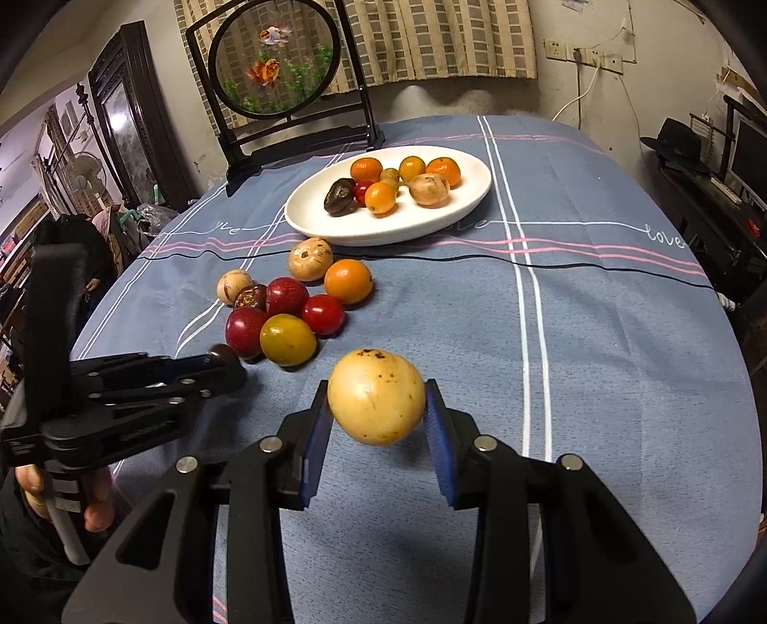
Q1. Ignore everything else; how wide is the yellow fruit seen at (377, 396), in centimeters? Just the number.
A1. 3.7

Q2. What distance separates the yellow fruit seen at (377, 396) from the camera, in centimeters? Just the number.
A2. 9.8

